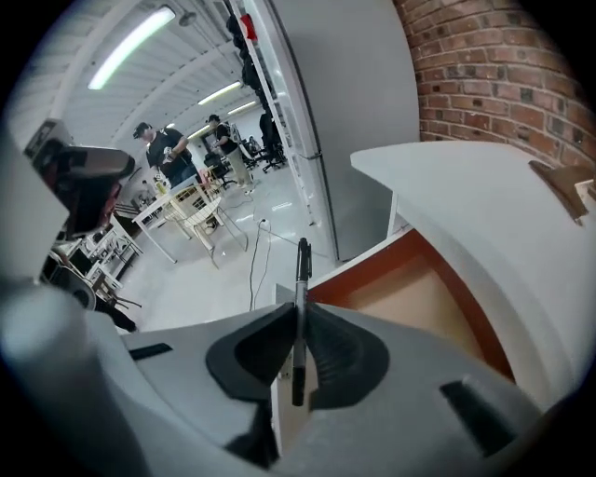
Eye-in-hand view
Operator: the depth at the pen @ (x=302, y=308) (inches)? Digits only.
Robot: 4.1
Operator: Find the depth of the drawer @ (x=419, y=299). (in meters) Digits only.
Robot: 0.205
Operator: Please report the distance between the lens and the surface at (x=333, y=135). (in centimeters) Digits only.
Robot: 42.9
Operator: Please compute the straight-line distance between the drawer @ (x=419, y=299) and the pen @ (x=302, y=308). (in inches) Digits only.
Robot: 10.0
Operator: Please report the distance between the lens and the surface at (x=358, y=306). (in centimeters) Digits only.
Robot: 26.8
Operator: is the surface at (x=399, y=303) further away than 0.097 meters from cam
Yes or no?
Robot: yes
